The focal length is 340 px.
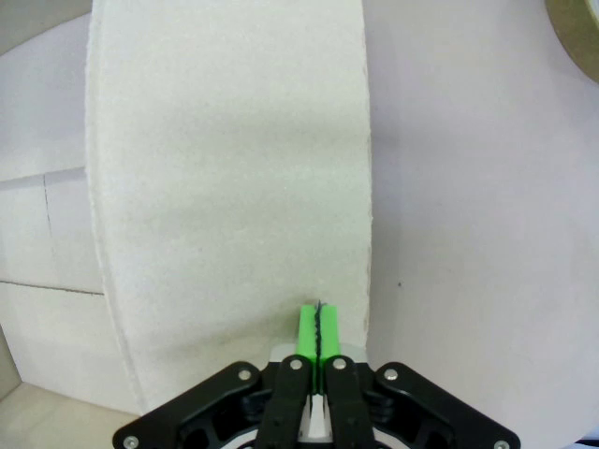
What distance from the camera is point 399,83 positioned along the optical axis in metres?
0.188

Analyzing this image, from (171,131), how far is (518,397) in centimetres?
34.1

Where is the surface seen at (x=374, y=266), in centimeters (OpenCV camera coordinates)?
(4.9, 2.1, 21.4)

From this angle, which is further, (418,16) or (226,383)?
(418,16)

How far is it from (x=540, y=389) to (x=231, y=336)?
0.289m

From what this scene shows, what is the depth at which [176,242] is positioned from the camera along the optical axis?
0.151m

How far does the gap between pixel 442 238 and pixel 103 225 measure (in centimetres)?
20.1

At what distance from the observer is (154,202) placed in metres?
0.146

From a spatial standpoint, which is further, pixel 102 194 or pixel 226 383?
pixel 102 194

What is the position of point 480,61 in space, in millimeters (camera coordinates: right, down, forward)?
(122, -116, 181)

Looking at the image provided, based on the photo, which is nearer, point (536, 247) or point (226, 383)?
point (226, 383)

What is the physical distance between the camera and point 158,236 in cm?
14.9

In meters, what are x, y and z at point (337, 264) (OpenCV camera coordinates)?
(0.018, 0.015, 0.159)

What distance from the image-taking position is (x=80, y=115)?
19.5 centimetres

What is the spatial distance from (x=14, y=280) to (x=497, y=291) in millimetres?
412

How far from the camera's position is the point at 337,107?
143 millimetres

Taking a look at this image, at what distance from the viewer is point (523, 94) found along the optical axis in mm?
183

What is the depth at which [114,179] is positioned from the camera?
0.141 m

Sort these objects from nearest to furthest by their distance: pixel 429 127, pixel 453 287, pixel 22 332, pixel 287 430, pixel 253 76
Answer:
pixel 287 430
pixel 253 76
pixel 429 127
pixel 453 287
pixel 22 332

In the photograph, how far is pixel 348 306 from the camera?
16.4cm

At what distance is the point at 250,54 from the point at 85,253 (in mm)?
190

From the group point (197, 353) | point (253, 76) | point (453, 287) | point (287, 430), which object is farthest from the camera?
point (453, 287)

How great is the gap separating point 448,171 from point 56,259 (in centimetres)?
30.0
